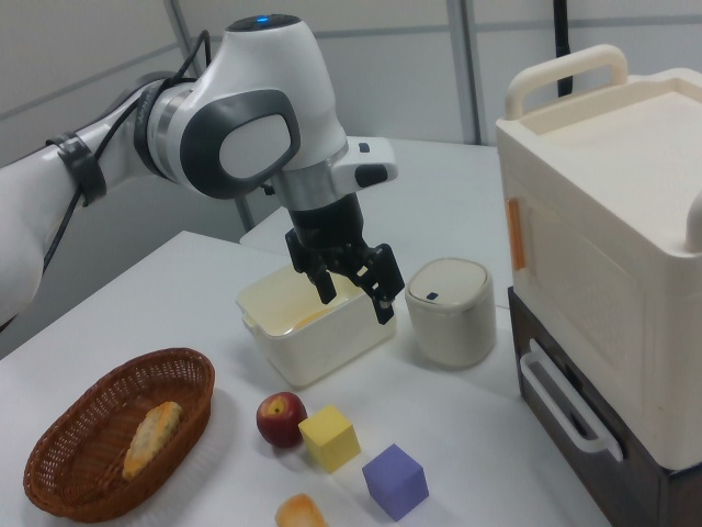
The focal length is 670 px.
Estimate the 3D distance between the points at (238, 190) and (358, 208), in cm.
15.8
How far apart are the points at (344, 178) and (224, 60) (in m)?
0.159
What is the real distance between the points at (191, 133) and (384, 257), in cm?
24.6
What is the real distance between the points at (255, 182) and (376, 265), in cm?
16.9
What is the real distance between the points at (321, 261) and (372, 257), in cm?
7.6
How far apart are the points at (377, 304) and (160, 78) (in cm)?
32.5
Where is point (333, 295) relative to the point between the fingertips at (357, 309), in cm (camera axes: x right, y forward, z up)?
-2.8, 3.0, 1.4
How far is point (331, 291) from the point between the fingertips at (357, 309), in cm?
4.4
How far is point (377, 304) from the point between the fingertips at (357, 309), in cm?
5.9
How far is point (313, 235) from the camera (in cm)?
69.2
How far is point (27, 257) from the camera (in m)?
0.495
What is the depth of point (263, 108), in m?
0.568
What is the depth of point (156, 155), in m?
0.598
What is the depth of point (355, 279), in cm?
72.5
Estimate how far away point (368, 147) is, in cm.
67.4
